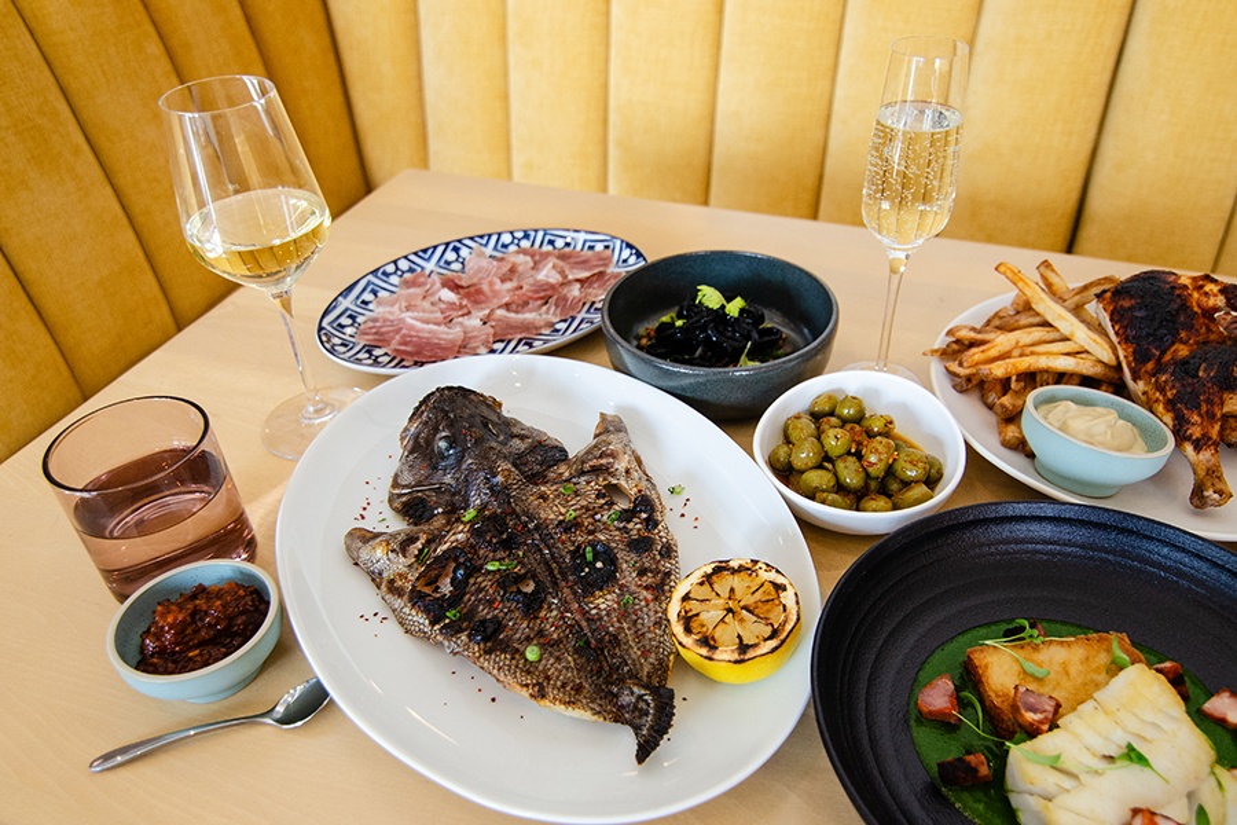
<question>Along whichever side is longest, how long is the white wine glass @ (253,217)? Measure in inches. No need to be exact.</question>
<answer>9 in.</answer>
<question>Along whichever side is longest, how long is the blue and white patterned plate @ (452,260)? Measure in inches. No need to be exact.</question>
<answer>10 in.</answer>
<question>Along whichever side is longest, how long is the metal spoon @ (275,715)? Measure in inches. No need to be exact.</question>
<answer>5 in.</answer>
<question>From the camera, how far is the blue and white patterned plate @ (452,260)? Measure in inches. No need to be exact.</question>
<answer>33 in.</answer>
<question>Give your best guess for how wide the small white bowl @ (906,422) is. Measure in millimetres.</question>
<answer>124 mm.</answer>
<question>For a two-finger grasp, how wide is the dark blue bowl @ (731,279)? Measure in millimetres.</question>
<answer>157 mm.</answer>
